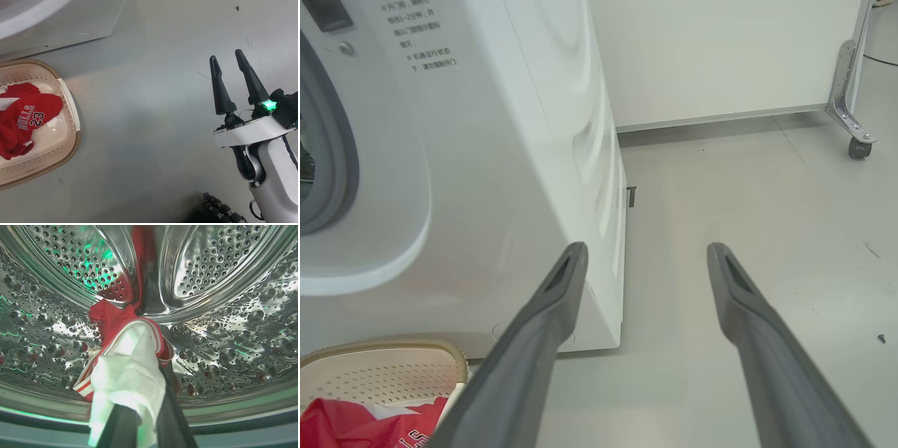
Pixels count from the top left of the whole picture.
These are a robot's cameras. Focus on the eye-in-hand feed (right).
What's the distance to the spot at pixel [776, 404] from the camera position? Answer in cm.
The camera is 5.7 centimeters from the spot at pixel [776, 404].
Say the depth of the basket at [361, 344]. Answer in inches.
Its depth is about 16.0 inches.
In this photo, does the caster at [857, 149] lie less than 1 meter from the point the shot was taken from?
yes
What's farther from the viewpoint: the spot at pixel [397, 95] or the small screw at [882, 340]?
the small screw at [882, 340]
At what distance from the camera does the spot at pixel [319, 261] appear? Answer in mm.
Roughly 362 millimeters from the viewpoint.
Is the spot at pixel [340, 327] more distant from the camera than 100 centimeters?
no
